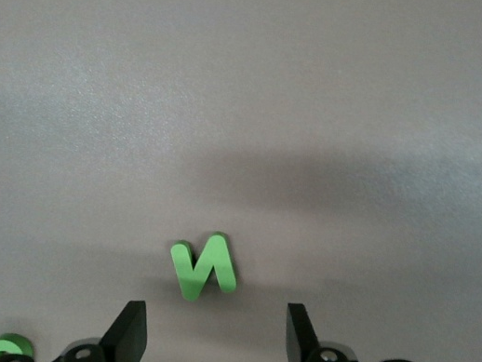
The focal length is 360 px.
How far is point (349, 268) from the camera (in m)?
0.20
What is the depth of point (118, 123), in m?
0.19
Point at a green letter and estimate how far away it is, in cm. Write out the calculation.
Position in the image: (193, 277)
Edges: (176, 273), (230, 260)
Apparent span = sqrt((230 - 176)^2 + (273 - 260)^2) = 56 px
True span: about 2.9 cm
Distance = focal length * true span / apparent span = 360 * 2.9 / 56 = 18.6 cm
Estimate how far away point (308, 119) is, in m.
0.19
